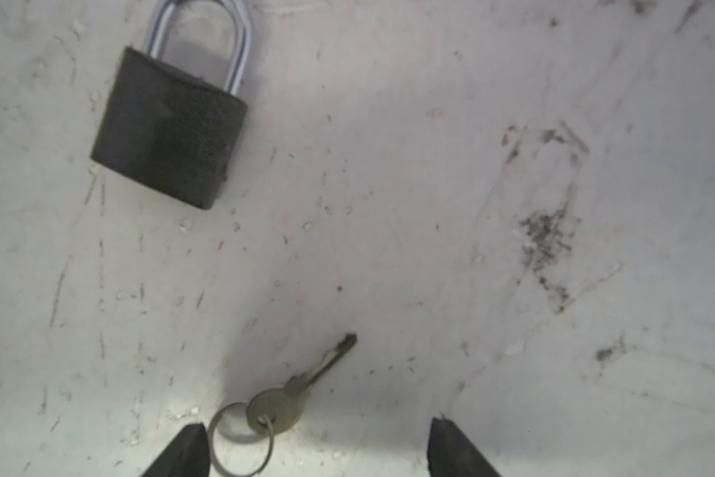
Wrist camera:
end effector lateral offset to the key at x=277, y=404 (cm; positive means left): 1
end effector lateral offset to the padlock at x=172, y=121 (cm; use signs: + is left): 3
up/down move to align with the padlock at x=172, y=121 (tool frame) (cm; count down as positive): -7
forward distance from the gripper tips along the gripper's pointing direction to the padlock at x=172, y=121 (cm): 3
